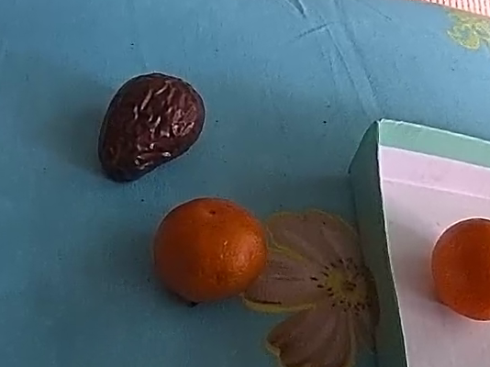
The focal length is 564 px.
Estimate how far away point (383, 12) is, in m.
0.31
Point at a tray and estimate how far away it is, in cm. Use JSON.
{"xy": [376, 248], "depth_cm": 18.6}
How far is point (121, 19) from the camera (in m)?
0.26
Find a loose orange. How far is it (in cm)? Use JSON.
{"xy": [211, 248], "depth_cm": 17.0}
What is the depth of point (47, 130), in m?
0.21
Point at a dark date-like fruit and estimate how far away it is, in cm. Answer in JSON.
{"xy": [152, 127], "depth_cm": 19.7}
